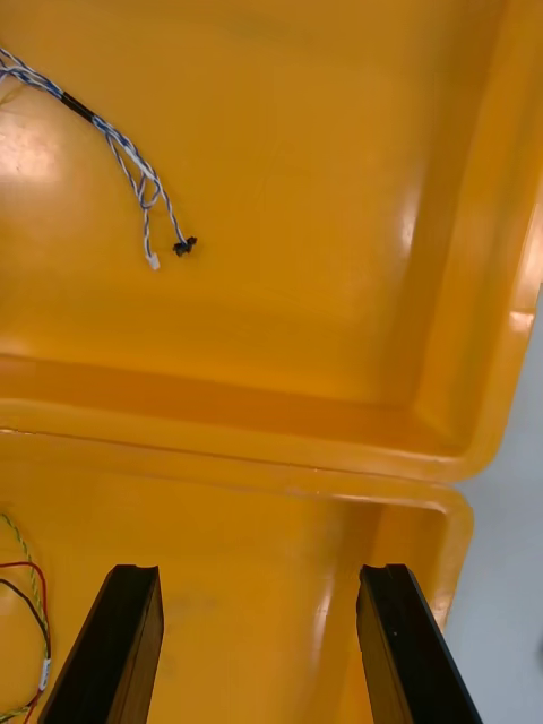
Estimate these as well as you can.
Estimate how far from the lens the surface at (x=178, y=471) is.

Maybe 219mm.

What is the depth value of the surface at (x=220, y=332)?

It's about 272mm away.

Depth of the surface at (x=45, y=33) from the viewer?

The surface at (x=45, y=33) sits about 235mm away.

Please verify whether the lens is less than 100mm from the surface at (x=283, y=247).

No

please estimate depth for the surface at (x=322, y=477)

227mm or so.

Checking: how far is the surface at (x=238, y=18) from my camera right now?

The camera is 242mm from the surface at (x=238, y=18).

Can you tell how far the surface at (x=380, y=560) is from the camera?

Its depth is about 302mm.

